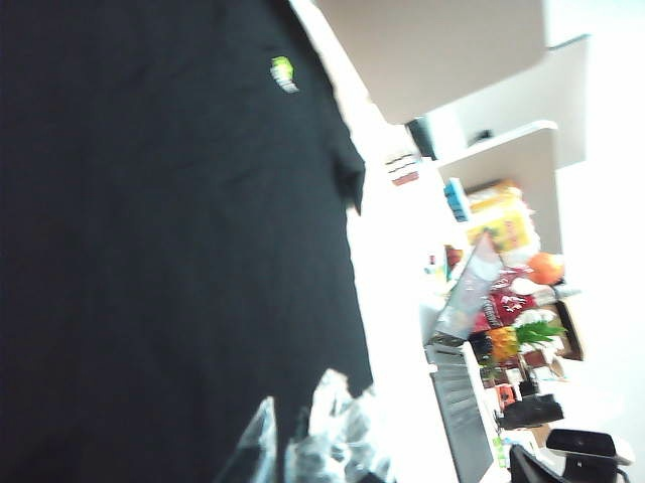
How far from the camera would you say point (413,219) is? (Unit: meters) 0.966 m
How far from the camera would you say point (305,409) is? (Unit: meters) 0.351 m
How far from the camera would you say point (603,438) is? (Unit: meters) 0.453 m
